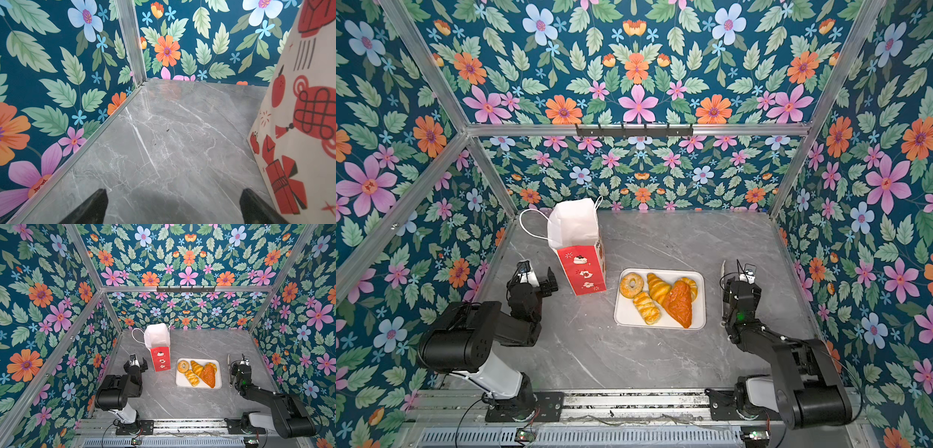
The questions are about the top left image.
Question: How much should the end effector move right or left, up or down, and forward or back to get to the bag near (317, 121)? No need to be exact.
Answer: 106 millimetres to the right, 41 millimetres up and 26 millimetres forward from the fingertips.

